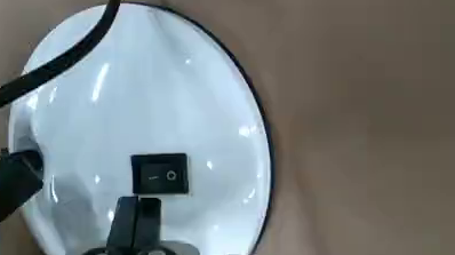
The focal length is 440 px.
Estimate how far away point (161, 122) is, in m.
0.185
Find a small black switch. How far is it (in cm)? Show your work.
Location: (159, 174)
Edges: (159, 155), (160, 194)
Apparent size = √((160 - 159)² + (194 - 155)²) = 39 px
Actual size ≈ 1.6 cm
Distance = focal length × actual size / apparent size = 440 × 1.6 / 39 = 18.1 cm
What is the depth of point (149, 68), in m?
0.188
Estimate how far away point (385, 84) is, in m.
0.151
